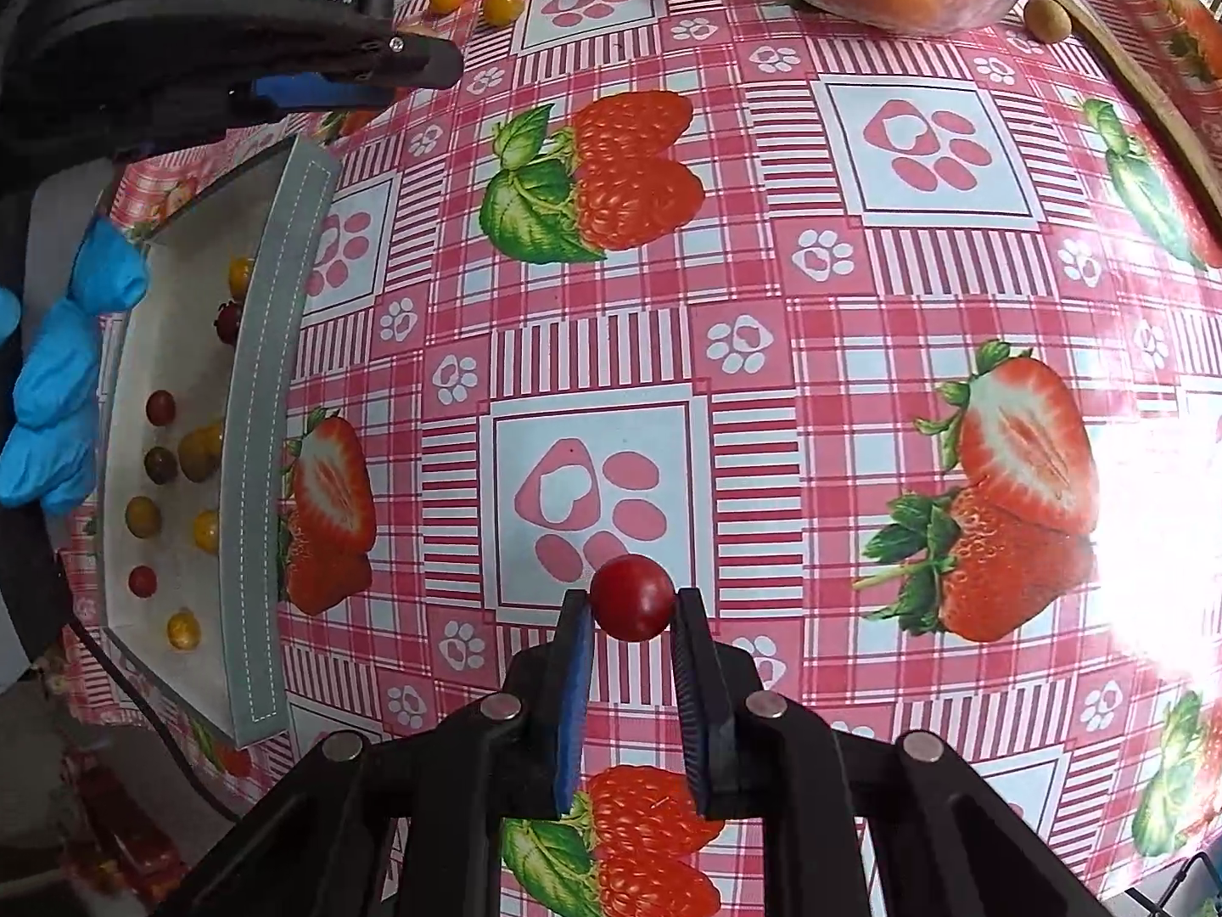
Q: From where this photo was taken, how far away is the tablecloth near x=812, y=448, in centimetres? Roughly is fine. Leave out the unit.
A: 14
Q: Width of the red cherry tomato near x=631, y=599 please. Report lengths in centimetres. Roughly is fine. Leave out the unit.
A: 2
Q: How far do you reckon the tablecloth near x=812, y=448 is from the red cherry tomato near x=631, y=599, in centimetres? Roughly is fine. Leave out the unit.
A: 7
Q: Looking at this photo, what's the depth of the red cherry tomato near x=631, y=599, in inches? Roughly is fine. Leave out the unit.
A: 4
